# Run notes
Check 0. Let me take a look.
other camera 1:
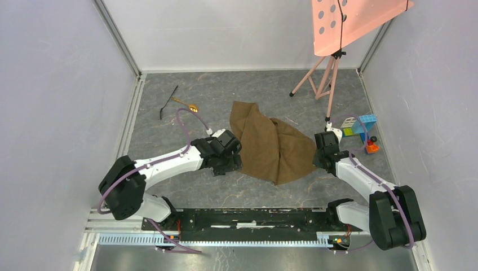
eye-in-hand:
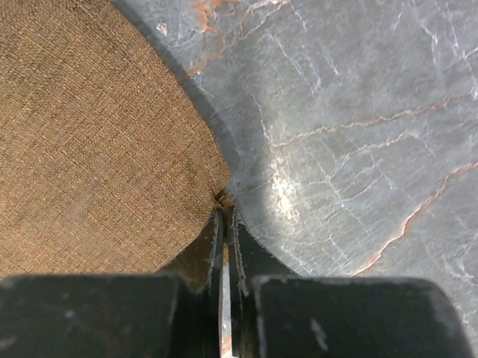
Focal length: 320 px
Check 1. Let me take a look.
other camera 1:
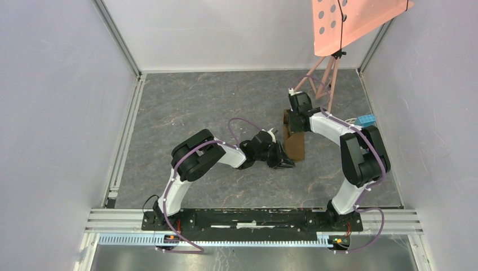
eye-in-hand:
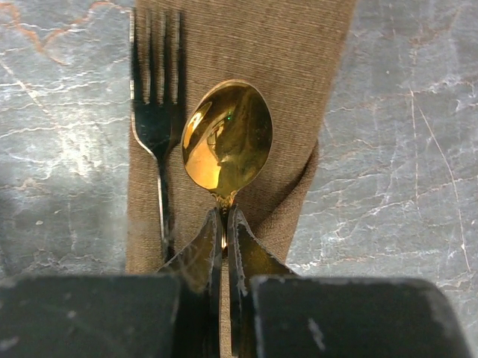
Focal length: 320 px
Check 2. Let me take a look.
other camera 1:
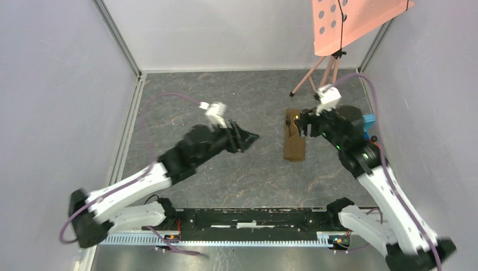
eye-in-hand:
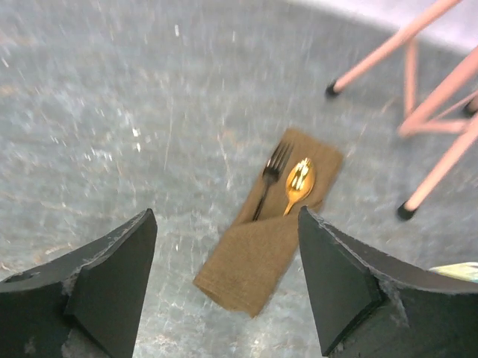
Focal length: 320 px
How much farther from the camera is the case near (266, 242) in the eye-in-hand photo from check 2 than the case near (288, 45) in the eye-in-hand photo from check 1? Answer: 24.0 cm.
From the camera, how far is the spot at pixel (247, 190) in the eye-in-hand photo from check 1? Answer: 17.3 cm.
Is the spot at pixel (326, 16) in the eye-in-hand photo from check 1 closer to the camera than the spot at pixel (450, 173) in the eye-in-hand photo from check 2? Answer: Yep.
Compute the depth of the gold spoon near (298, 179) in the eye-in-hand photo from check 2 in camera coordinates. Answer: 42.4 cm.
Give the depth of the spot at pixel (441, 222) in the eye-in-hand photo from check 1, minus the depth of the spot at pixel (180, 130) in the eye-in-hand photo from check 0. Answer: 5.8 cm.
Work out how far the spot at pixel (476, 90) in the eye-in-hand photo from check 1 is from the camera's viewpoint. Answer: 17.4 cm.
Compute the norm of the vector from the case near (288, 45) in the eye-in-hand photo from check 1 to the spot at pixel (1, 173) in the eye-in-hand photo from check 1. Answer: 15.8 cm.
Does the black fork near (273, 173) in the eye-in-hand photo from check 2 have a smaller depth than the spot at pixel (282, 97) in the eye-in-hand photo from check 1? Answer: Nope.
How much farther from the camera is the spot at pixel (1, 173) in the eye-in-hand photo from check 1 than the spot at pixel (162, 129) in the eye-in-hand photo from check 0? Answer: 2.3 cm.
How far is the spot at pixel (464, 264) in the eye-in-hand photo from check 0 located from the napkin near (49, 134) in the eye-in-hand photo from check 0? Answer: 20.7 cm.
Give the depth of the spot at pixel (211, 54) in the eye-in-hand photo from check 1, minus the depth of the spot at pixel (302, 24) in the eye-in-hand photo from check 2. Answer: -40.5 cm.
